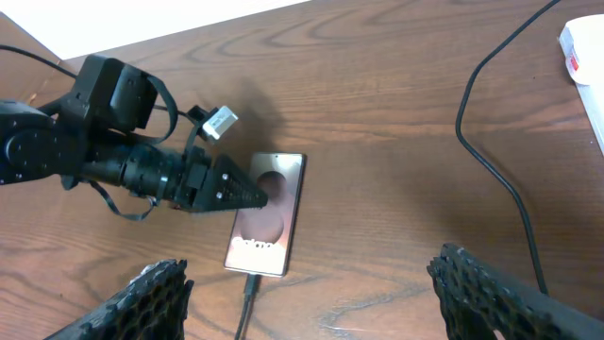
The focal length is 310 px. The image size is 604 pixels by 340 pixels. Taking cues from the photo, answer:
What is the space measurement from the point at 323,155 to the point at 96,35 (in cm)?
74.9

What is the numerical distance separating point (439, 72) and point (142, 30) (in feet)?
2.284

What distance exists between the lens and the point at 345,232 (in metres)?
0.360

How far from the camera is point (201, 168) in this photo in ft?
1.030

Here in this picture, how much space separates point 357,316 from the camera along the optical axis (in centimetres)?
31.2

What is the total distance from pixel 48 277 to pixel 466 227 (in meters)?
0.606

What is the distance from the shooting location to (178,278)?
0.285 ft

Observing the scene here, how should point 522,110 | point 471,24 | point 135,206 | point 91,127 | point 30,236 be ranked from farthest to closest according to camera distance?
1. point 30,236
2. point 135,206
3. point 471,24
4. point 522,110
5. point 91,127

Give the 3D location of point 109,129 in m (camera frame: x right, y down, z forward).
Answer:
(-0.181, -0.037, 0.290)

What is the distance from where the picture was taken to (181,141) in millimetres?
538

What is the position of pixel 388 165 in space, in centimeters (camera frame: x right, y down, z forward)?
(11.2, -0.4, 38.4)

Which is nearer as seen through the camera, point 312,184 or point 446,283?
point 446,283

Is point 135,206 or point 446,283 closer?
point 446,283

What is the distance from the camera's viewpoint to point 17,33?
824mm

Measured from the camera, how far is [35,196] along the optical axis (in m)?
0.598

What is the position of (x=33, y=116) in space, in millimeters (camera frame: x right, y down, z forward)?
(-212, -42, 242)

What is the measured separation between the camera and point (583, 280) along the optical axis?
26.8 centimetres

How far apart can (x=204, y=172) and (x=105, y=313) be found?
25.7cm

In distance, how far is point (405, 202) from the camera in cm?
35.4

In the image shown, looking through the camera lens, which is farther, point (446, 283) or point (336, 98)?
point (336, 98)

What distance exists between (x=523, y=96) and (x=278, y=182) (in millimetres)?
324

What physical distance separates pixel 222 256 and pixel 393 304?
217mm

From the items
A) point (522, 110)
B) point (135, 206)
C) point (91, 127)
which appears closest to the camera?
point (91, 127)
